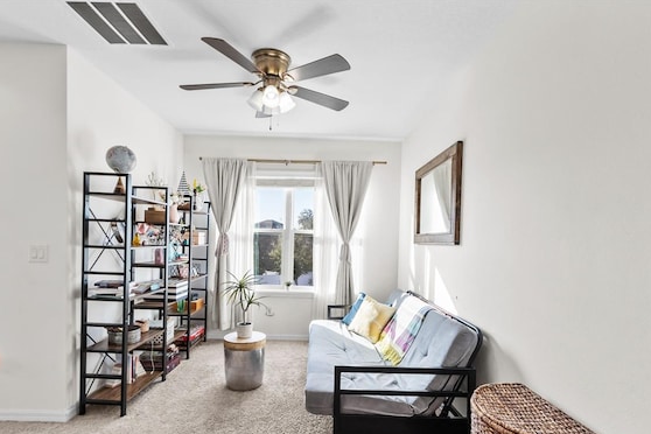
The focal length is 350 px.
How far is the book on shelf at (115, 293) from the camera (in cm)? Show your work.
Endpoints: (88, 293), (135, 293)
Real span: about 35.2 cm
Span in pixels = 135 - 88 = 47 px
Depth = focal length * real span / span in pixels = 350 * 35.2 / 47 = 262.1 cm
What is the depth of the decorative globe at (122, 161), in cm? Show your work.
Endpoints: (105, 159), (136, 159)
Real span: about 23.0 cm
Span in pixels = 136 - 105 = 31 px
Depth = focal length * real span / span in pixels = 350 * 23.0 / 31 = 259.7 cm
